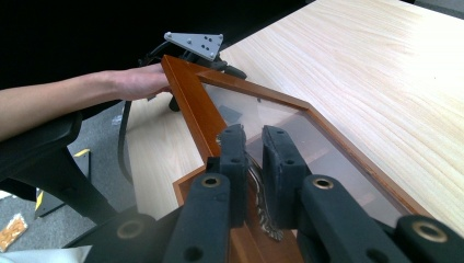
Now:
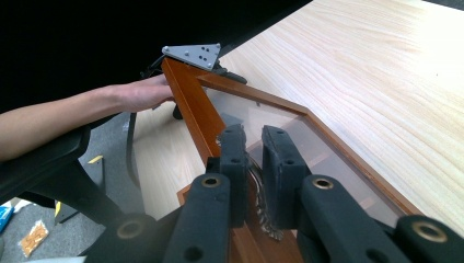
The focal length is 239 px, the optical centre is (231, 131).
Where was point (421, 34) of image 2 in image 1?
[420, 39]
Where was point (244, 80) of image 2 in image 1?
[244, 75]
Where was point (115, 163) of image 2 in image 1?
[102, 158]
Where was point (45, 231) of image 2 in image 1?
[24, 225]
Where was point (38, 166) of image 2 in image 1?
[25, 150]
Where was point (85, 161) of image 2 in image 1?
[72, 152]
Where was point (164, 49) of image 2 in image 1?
[167, 35]
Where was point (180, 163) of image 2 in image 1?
[175, 155]
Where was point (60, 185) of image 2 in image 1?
[47, 173]
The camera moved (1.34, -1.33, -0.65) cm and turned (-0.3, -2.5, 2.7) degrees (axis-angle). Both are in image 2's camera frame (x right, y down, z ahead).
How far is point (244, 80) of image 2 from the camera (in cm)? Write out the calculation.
Match in image 1: (244, 75)
Lens distortion: small
Corrected for the turn = (244, 75) rotated by (0.3, 2.5, -2.7) degrees = (252, 73)
Disparity in x = 252 - 244 = 8 px, too small to triangulate
Depth by eye ≈ 44.9 cm
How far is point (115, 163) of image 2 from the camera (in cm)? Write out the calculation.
Match in image 1: (102, 158)
Lens distortion: small
Corrected for the turn = (102, 158) rotated by (0.3, 2.5, -2.7) degrees = (117, 162)
Disparity in x = 117 - 115 = 2 px, too small to triangulate
Depth by eye ≈ 153.4 cm
